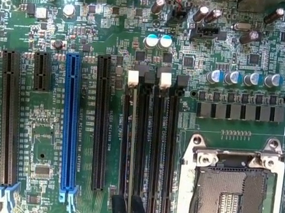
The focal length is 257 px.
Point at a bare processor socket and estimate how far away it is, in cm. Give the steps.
Position in the image: (230, 193)
Opposite edges: (179, 184), (283, 193)
Size in the image = √((283 − 179)² + (193 − 184)²) = 104 px
Physical size ≈ 7.8 cm
Distance = focal length × physical size / size in the image = 257 × 7.8 / 104 = 19.3 cm
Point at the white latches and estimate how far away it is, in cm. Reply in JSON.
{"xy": [133, 78], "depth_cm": 15.9}
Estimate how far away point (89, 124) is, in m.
0.178
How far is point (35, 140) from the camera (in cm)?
17.8
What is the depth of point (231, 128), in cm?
18.0
